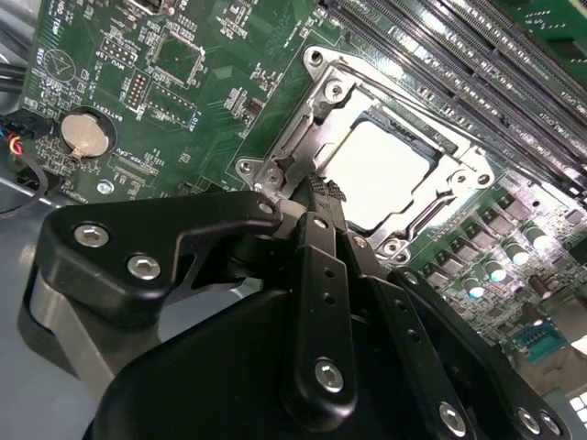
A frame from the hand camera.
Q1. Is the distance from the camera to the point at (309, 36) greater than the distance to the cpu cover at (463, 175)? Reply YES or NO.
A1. NO

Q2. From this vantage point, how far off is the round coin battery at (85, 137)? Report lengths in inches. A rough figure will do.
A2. 6 in

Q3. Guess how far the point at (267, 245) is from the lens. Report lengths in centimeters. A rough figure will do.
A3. 11 cm

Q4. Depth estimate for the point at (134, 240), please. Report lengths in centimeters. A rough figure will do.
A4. 7 cm

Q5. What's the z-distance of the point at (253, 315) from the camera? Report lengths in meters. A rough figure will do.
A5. 0.08 m

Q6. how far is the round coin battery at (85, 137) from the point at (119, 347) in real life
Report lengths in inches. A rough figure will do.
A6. 5 in

